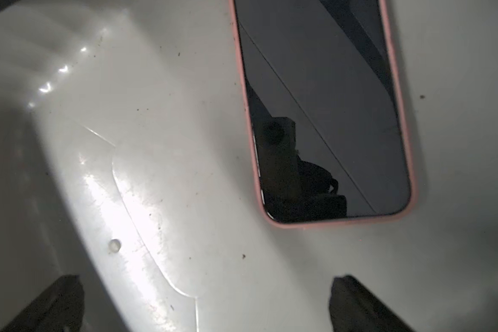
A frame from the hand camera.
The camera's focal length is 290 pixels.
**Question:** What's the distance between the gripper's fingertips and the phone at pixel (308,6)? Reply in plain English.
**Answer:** The separation between the fingertips and the phone measures 13.5 cm.

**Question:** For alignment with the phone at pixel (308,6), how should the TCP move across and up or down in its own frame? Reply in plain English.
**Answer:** The in-plane displacement from the gripper axis to the phone at pixel (308,6) amounts to 5.1 cm to the right and 7.3 cm up.

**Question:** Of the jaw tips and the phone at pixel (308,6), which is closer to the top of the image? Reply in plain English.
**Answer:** The phone at pixel (308,6) is nearer the top of the image than the jaw tips.

